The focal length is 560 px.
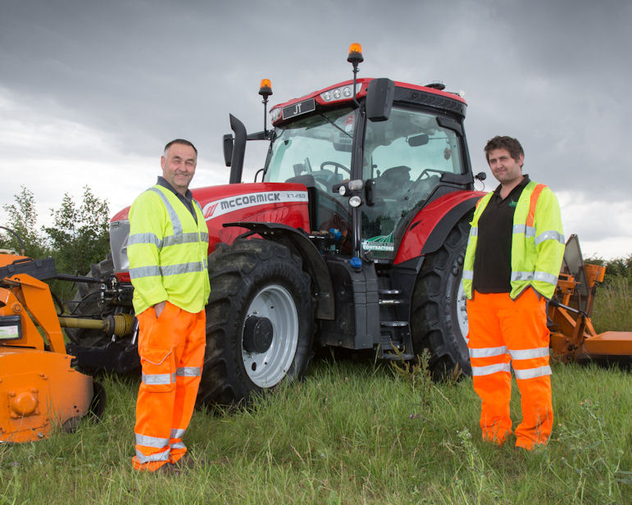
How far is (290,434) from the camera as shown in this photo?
328 cm

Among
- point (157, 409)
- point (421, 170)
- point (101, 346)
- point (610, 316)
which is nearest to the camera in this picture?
point (157, 409)

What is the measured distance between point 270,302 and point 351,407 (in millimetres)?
1008

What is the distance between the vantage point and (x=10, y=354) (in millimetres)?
3053

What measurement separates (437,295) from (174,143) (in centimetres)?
265

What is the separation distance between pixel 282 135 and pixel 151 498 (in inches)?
143

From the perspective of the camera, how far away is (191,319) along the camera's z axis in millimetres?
3035

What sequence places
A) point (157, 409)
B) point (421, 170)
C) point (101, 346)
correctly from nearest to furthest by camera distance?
point (157, 409) → point (101, 346) → point (421, 170)

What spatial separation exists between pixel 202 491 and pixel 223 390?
42.8 inches

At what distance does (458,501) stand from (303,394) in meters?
1.71

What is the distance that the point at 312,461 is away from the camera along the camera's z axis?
3018 millimetres

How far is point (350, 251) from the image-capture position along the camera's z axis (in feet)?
15.8

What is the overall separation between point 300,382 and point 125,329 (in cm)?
132

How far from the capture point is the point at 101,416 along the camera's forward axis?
11.7ft

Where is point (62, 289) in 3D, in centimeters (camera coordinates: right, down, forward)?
(-455, 67, 1006)

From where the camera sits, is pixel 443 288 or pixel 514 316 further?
pixel 443 288

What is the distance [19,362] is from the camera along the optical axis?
3096 mm

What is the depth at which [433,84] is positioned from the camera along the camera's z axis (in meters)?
5.66

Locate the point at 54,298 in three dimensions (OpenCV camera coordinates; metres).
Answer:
(-2.05, 0.36, 4.38)

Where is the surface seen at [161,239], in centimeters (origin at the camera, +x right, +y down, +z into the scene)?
(-82, -7, 297)

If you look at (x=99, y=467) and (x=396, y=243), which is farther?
(x=396, y=243)

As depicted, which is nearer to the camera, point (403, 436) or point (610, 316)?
point (403, 436)

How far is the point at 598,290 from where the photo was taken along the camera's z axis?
9.48 metres
